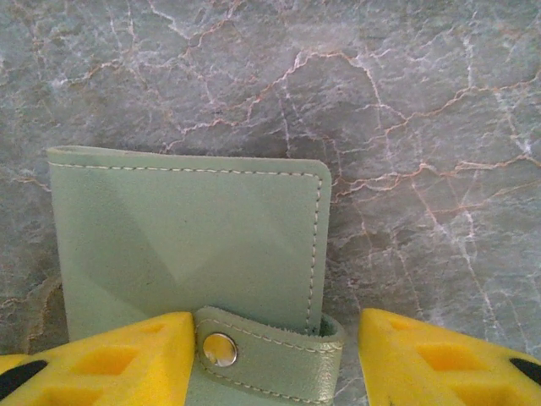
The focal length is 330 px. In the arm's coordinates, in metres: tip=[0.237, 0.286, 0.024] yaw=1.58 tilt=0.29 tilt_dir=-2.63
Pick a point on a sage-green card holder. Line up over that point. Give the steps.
Sage-green card holder: pixel (162, 234)
Spot straight below the gripper: (275, 324)
Gap right in the picture ≈ -0.029 m
Gap up in the picture ≈ 0.026 m
Picture right, in the arm's axes = (cos(yaw), sin(yaw)) = (cos(1.58), sin(1.58)) = (-0.009, 1.000)
Picture up, in the arm's axes = (-sin(yaw), cos(yaw)) = (-1.000, -0.009)
Move = gap right · picture right + gap up · picture up = -0.029 · (-0.009, 1.000) + 0.026 · (-1.000, -0.009) = (-0.026, -0.029) m
New position = tip + move = (0.237, 0.286) + (-0.026, -0.029) = (0.211, 0.257) m
Distance to move = √((-0.026)² + (-0.029)²) = 0.039 m
Already lined up (within 0.02 m)? 0.039 ≥ 0.02, so no
